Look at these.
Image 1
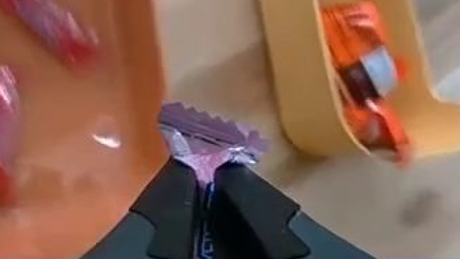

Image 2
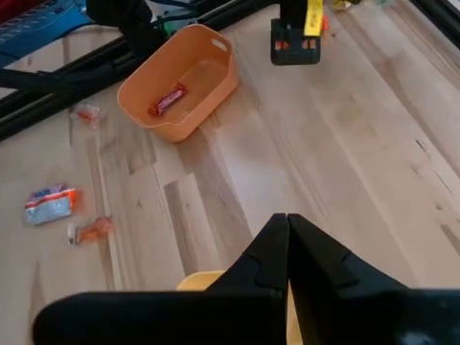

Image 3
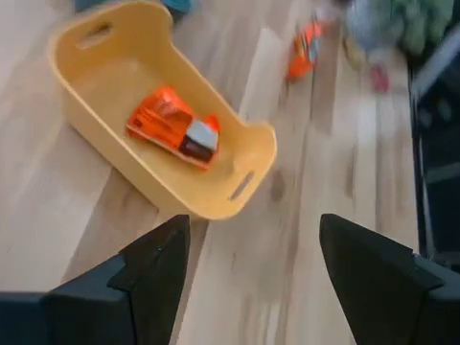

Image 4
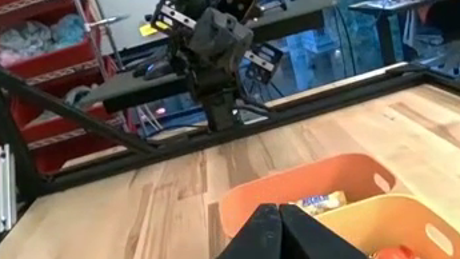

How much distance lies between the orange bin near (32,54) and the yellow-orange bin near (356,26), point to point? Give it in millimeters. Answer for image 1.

190 mm

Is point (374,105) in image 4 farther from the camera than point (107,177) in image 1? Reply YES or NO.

YES

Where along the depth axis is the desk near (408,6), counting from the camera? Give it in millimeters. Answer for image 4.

2207 mm

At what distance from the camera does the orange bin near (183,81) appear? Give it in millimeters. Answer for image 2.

469 mm

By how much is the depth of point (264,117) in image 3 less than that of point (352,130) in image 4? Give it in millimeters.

315 mm

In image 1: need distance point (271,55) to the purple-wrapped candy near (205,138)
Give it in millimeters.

170 mm

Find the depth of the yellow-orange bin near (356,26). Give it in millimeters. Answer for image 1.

279 mm

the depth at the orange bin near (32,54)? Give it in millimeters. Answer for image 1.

210 mm

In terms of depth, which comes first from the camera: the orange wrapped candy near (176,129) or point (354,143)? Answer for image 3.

the orange wrapped candy near (176,129)

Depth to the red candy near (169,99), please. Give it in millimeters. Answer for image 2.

459 mm

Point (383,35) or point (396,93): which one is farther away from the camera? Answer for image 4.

point (383,35)

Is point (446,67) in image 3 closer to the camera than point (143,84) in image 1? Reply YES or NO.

NO

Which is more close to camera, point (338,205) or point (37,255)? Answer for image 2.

point (338,205)

